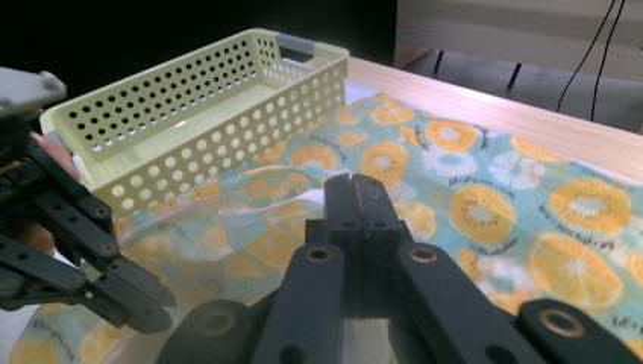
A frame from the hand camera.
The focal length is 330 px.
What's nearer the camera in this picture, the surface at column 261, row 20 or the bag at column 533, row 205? Looks like the bag at column 533, row 205.
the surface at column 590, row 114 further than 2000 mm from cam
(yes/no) No.
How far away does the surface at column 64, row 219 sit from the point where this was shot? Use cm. It's about 17.0 cm away.
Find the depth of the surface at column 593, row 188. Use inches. 9.6 in.
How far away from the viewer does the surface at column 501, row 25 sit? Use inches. I'd say 48.8 in.
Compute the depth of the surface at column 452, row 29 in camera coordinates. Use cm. 138.9 cm.
